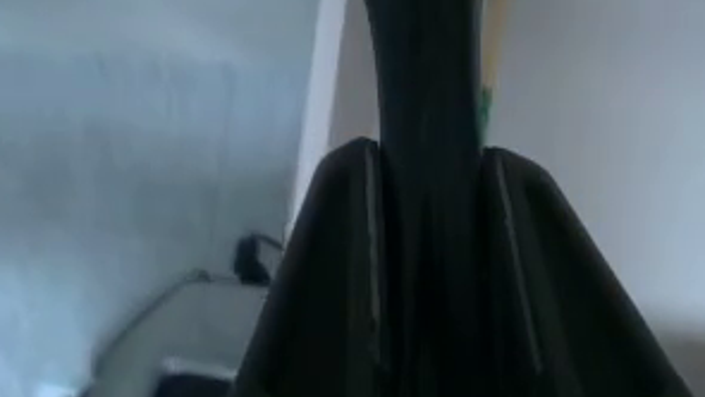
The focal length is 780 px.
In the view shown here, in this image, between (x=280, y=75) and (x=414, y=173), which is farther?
(x=280, y=75)

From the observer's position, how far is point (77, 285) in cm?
111.3

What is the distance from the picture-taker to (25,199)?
44.36 inches

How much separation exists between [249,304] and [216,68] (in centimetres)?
33.3

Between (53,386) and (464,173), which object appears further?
(53,386)

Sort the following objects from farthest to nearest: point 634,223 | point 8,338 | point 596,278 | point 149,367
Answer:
point 8,338
point 149,367
point 634,223
point 596,278

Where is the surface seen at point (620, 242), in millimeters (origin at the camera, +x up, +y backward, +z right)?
(-32, -570, 197)

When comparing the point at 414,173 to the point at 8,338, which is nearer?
the point at 414,173

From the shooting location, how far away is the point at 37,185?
1119 millimetres

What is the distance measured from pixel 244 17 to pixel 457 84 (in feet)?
1.991

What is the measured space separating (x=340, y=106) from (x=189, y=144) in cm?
58.4

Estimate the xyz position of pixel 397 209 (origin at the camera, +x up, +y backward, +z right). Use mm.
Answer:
(-1, -106, 6)

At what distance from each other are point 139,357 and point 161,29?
34.4cm

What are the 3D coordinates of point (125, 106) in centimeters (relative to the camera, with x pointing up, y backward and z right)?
(12.5, -106.8, -30.4)

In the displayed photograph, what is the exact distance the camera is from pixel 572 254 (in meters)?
0.096

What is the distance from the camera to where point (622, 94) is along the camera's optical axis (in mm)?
569

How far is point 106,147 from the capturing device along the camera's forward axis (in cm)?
108.1

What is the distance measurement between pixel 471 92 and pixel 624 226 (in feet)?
1.626

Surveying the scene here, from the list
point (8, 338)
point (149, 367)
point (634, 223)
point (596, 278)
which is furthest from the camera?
point (8, 338)

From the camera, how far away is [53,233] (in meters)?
1.118

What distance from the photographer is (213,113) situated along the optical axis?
3.380ft

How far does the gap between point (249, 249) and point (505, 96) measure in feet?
1.396

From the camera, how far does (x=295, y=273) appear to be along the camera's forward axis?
0.094 m
